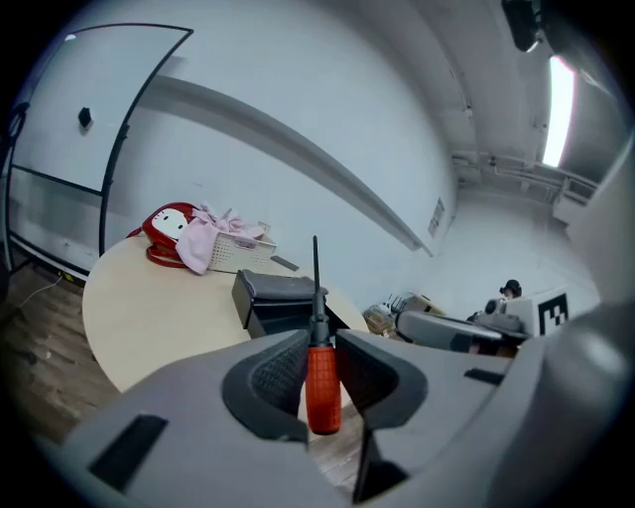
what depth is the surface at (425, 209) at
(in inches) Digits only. 63.5
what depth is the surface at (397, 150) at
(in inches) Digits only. 43.4
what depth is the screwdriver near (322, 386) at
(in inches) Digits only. 3.6
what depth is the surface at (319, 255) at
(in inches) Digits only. 49.3
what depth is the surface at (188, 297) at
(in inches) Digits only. 11.2
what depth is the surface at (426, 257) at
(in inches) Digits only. 89.4
